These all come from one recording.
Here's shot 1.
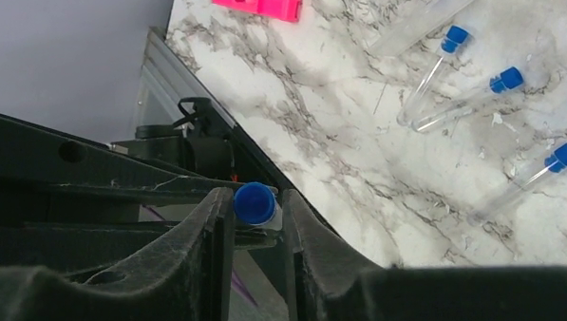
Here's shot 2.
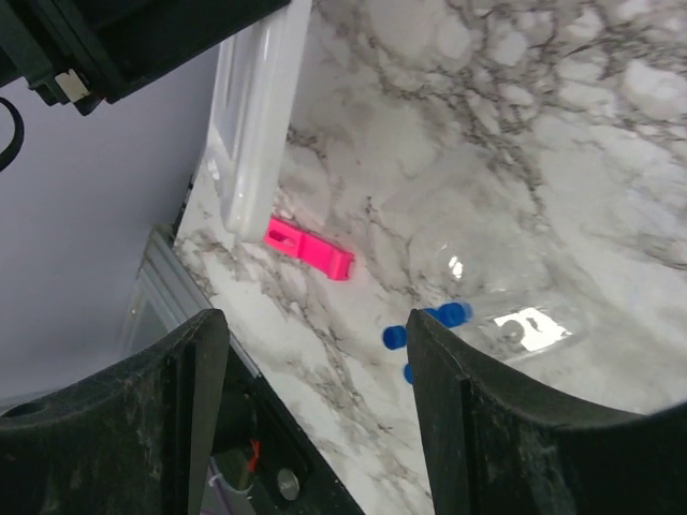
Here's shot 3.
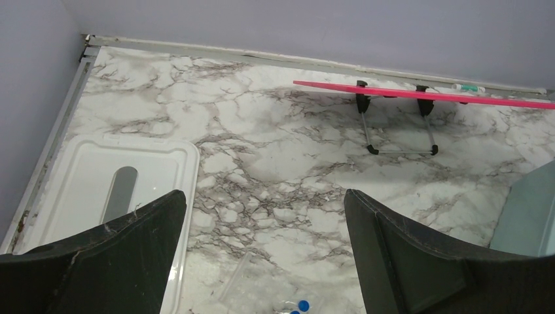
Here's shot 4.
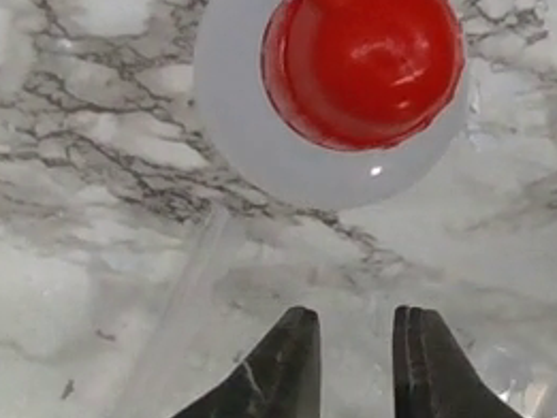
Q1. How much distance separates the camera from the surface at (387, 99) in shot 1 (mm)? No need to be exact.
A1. approx. 347 millimetres

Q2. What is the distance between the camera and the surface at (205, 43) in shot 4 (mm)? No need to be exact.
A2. approx. 192 millimetres

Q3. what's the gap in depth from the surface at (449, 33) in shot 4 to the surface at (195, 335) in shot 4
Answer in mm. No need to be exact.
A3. approx. 143 millimetres

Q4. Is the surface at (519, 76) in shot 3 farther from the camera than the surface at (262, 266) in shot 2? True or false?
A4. true

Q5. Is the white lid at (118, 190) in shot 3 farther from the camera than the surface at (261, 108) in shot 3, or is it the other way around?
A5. the surface at (261, 108) in shot 3

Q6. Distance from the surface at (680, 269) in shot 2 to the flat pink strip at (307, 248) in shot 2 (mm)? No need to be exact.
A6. approx. 269 millimetres

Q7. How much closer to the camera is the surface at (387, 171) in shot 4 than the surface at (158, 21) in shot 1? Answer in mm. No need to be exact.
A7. 472 millimetres

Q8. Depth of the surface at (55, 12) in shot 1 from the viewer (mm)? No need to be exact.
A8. approx. 564 millimetres

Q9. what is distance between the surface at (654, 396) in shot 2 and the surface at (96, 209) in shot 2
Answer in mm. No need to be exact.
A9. approx. 577 millimetres

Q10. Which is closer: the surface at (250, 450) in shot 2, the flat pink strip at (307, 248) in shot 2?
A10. the flat pink strip at (307, 248) in shot 2

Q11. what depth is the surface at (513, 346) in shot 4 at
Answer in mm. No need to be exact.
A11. approx. 300 millimetres

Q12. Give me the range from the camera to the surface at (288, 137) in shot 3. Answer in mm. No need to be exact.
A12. approx. 550 millimetres

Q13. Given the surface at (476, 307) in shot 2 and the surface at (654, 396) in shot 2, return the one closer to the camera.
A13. the surface at (654, 396) in shot 2

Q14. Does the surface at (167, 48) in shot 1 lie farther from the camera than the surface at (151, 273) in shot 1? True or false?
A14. true

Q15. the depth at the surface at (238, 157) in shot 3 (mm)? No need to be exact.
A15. approx. 514 millimetres

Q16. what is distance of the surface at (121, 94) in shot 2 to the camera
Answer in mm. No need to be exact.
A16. approx. 168 millimetres

